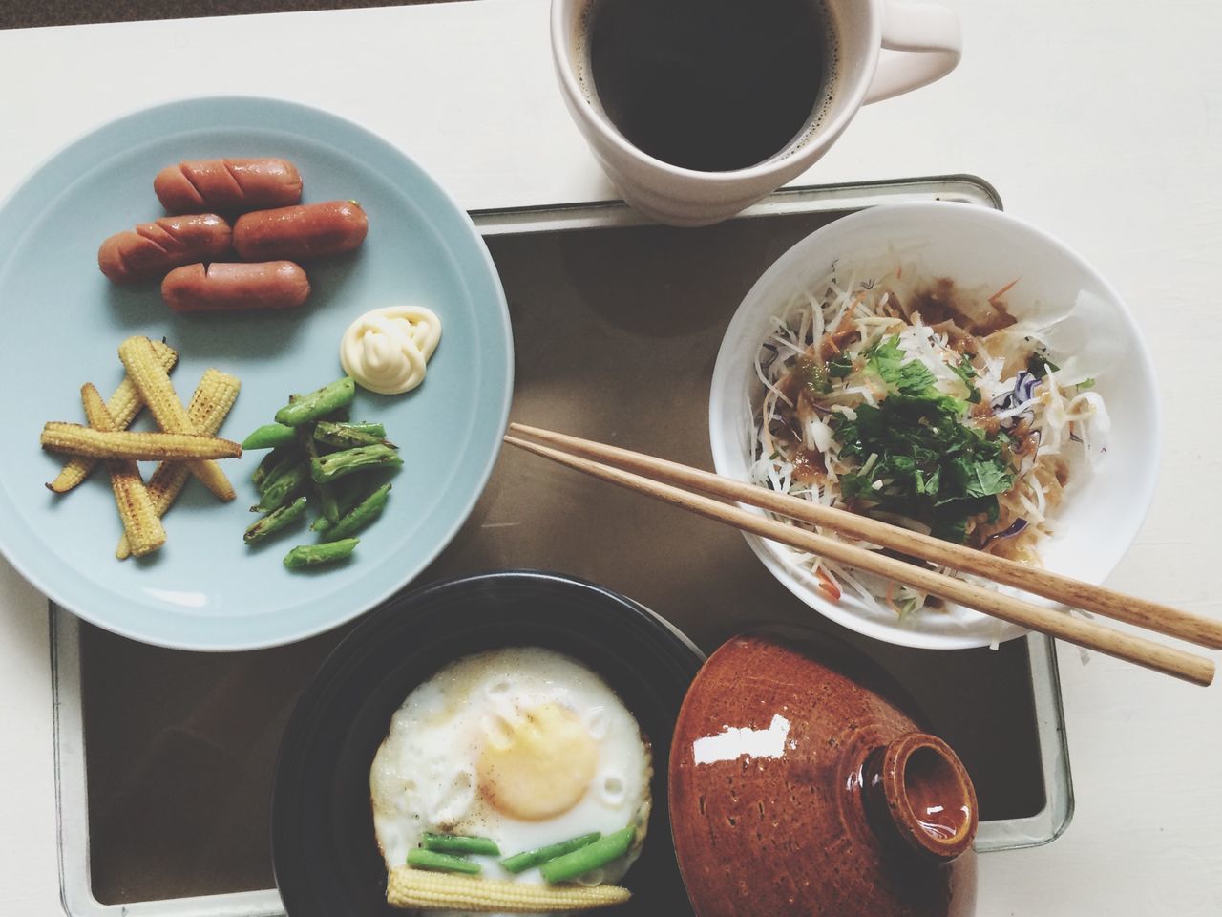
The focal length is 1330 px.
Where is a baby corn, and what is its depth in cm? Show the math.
Location: (135, 444)
Edges: (42, 439), (240, 451)
Span in the image = √((240 - 42)² + (451 - 439)²) = 198 px
Actual span ≈ 6.7 cm
Depth = focal length · actual span / span in the image = 1330 · 6.7 / 198 = 45.0 cm
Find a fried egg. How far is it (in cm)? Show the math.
Location: (511, 759)
Edges: (371, 769), (648, 755)
Span in the image = √((648 - 371)² + (769 - 755)²) = 277 px
Actual span ≈ 9.7 cm
Depth = focal length · actual span / span in the image = 1330 · 9.7 / 277 = 46.6 cm
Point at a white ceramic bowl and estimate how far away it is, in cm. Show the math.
Location: (1035, 291)
Edges: (768, 269), (1148, 501)
Span in the image = √((1148 - 768)² + (501 - 269)²) = 445 px
Actual span ≈ 14.7 cm
Depth = focal length · actual span / span in the image = 1330 · 14.7 / 445 = 43.9 cm
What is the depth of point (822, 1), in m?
0.418
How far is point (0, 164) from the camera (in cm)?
48.1
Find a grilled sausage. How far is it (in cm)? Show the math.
Location: (235, 287)
Edges: (161, 290), (308, 284)
Span in the image = √((308 - 161)² + (290 - 284)²) = 147 px
Actual span ≈ 5.0 cm
Depth = focal length · actual span / span in the image = 1330 · 5.0 / 147 = 45.2 cm
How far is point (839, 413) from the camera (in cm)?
44.4
